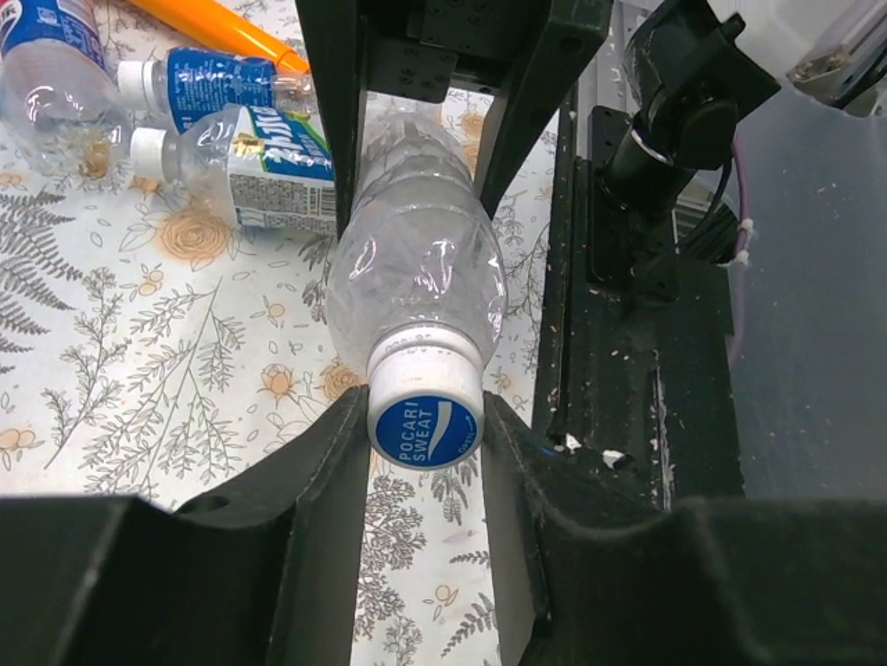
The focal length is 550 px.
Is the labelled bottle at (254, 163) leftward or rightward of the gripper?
left

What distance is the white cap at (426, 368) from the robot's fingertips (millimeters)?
20 millimeters

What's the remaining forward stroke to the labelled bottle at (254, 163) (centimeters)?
19 centimeters

